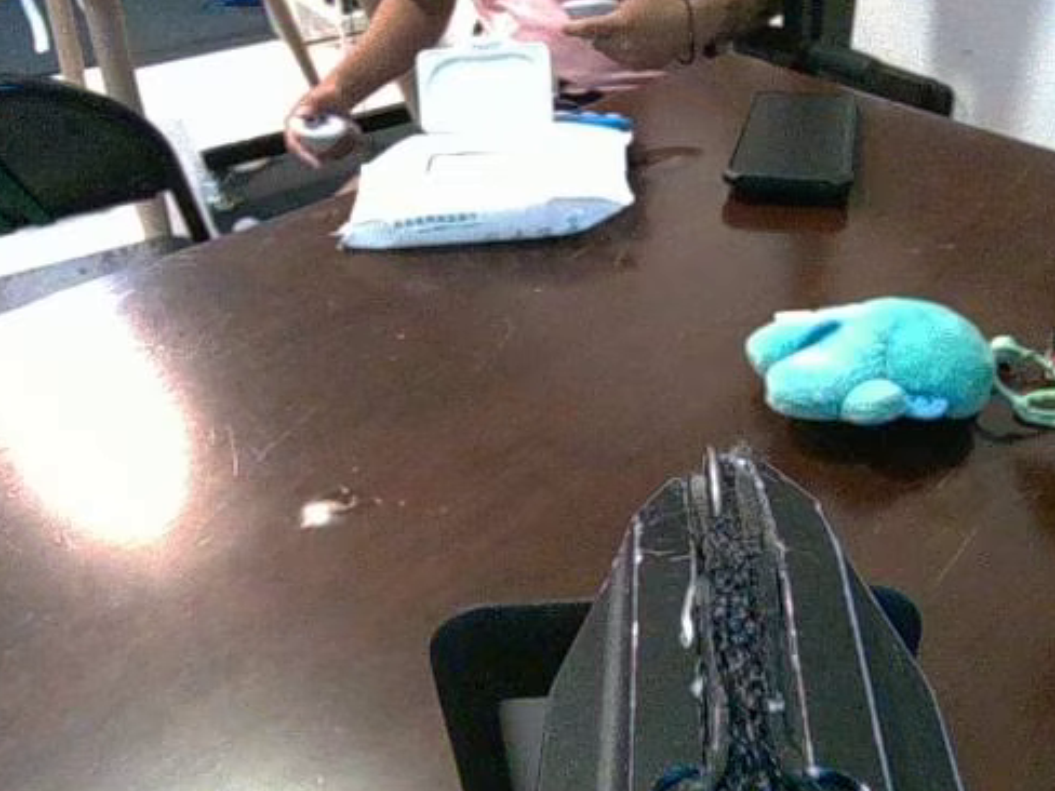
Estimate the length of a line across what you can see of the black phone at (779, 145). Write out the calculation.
Physical size: about 7.2 cm
Edges: (737, 143), (854, 150)
Size in the image = sqrt((854 - 737)^2 + (150 - 143)^2) = 117 px
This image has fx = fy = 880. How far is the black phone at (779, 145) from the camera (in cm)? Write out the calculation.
Depth = focal length * physical size / size in the image = 880 * 7.2 / 117 = 54.2 cm
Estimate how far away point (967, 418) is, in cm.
36.3
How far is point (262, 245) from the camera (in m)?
0.517
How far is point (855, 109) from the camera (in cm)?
59.3
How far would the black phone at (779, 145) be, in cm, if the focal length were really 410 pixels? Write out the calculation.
Depth = focal length * physical size / size in the image = 410 * 7.2 / 117 = 25.2 cm
